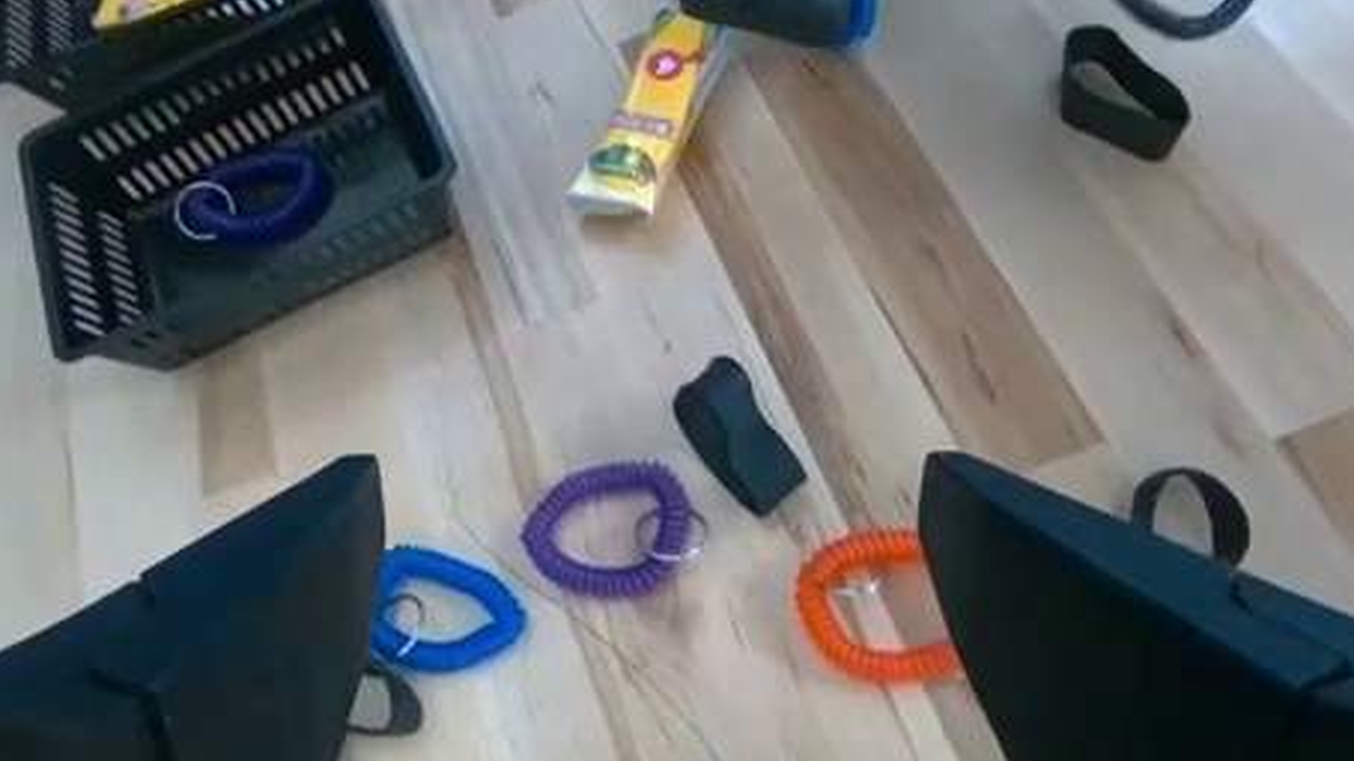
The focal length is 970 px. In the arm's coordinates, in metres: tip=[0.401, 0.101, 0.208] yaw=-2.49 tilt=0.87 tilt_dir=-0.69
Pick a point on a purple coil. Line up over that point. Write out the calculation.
Purple coil: pixel (630, 580)
Where the gripper would land: (795, 704)
Error right in the image ~ -0.048 m
Error up in the image ~ 0.038 m
Image right, in the arm's axes = (cos(yaw), sin(yaw)) = (cos(-2.49), sin(-2.49)) = (-0.795, -0.606)
Image up, in the arm's axes = (-sin(yaw), cos(yaw)) = (0.606, -0.795)
Move = error right * image right + error up * image up = -0.048 * (-0.795, -0.606) + 0.038 * (0.606, -0.795) = (0.061, -0.001) m
New position = tip + move = (0.401, 0.101) + (0.061, -0.001) = (0.462, 0.100) m
Length of the move = sqrt(0.061**2 + (-0.001)**2) = 0.061 m
Lined up before the move (within 0.02 m)? 0.061 >= 0.02, so no
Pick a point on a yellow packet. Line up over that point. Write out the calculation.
Yellow packet: pixel (615, 186)
Where the gripper would land: (795, 704)
Error right in the image ~ -0.047 m
Error up in the image ~ 0.179 m
Image right, in the arm's axes = (cos(yaw), sin(yaw)) = (cos(-2.49), sin(-2.49)) = (-0.795, -0.606)
Image up, in the arm's axes = (-sin(yaw), cos(yaw)) = (0.606, -0.795)
Move = error right * image right + error up * image up = -0.047 * (-0.795, -0.606) + 0.179 * (0.606, -0.795) = (0.146, -0.114) m
New position = tip + move = (0.401, 0.101) + (0.146, -0.114) = (0.547, -0.013) m
Length of the move = sqrt(0.146**2 + (-0.114)**2) = 0.185 m
Lined up before the move (within 0.02 m)? 0.185 >= 0.02, so no
